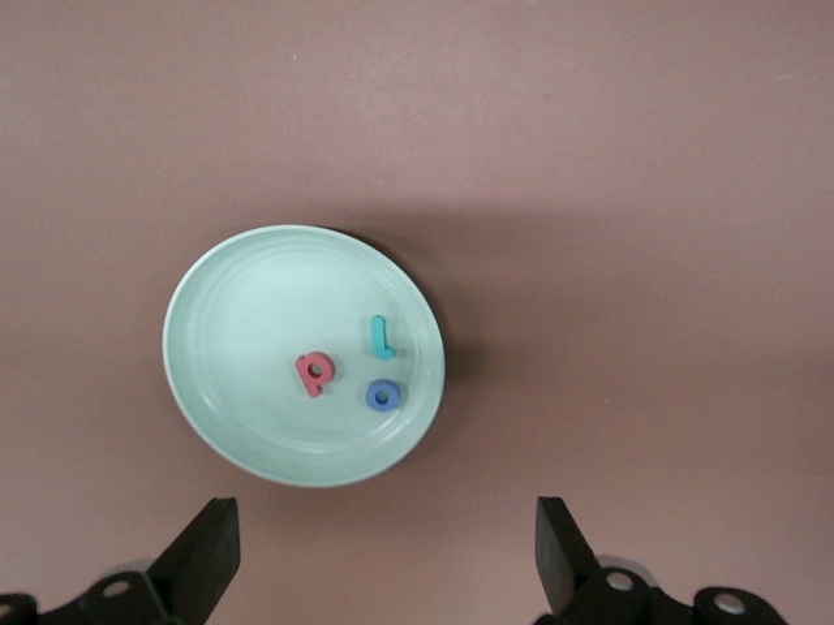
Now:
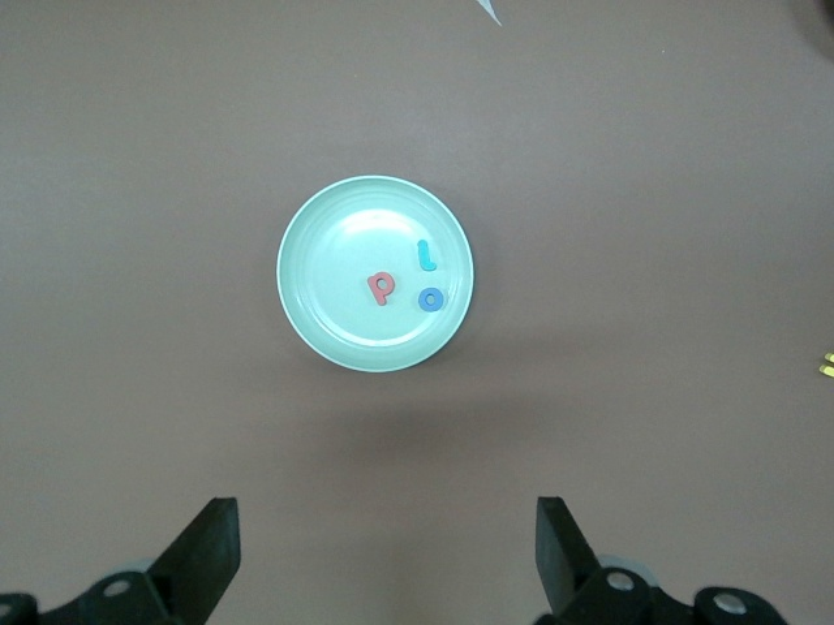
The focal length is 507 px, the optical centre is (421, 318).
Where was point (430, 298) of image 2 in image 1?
[384, 394]
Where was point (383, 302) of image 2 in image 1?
[317, 393]
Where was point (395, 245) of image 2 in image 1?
[336, 318]
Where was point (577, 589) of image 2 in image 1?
on the gripper
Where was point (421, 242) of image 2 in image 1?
[374, 319]
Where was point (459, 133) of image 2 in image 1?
[440, 160]
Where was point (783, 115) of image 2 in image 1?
out of view
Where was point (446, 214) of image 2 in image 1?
[411, 289]
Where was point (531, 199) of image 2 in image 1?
[539, 267]
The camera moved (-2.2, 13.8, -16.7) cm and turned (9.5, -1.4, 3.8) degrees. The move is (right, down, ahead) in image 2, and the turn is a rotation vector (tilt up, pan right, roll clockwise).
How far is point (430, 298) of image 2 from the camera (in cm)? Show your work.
Match in image 1: (384, 394)
Lens distortion: small
Without the rotation = (384, 394) rotated by (-9.5, 1.4, -3.8) degrees = (403, 485)
Parallax in y = 485 − 298 = 187 px
Pixels from centre = 485 − 318 = 167 px
Depth = (focal length × move down − pixels from centre × move ahead) / parallax = (507 × 13.8 − 167 × (-16.7)) / 187 = (6996.6 − (-2788.9)) / 187 = 9785.5 / 187 = 52.3 cm
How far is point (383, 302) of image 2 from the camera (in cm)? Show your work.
Match in image 1: (317, 393)
Lens distortion: small
Without the rotation = (317, 393) rotated by (-9.5, 1.4, -3.8) degrees = (334, 488)
Parallax in y = 488 − 302 = 186 px
Pixels from centre = 488 − 318 = 170 px
Depth = (focal length × move down − pixels from centre × move ahead) / parallax = (507 × 13.8 − 170 × (-16.7)) / 186 = (6996.6 − (-2839)) / 186 = 9835.6 / 186 = 52.9 cm
